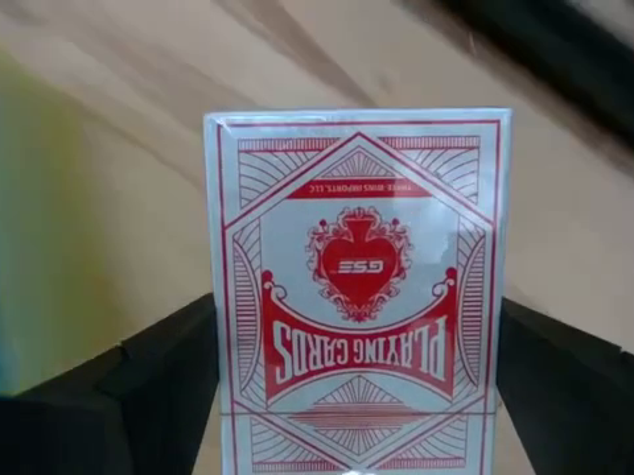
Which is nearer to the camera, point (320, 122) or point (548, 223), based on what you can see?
point (320, 122)

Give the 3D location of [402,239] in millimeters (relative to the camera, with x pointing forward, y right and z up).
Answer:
(94, 18, 0)

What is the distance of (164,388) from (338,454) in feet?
0.16

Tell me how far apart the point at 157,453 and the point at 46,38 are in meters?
0.17

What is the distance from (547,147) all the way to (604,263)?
52 mm

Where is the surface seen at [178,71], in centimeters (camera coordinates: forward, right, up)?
(17.0, -5.4, 6.5)

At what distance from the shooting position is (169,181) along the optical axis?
17.3 cm

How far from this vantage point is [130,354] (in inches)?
2.83

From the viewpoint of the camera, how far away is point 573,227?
6.72 inches

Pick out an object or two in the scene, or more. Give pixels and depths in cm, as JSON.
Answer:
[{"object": "red-and-white playing-card box", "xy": [358, 264], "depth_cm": 9.5}]

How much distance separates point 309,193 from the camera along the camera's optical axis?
92 millimetres

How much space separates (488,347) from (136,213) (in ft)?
0.46

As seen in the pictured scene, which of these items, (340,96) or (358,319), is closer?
(358,319)

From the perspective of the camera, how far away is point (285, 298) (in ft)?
0.31

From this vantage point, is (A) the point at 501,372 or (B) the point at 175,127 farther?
(B) the point at 175,127

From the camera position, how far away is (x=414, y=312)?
9.6 centimetres

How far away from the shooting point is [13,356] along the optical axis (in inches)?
7.00

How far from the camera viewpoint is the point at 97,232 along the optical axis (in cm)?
17.4
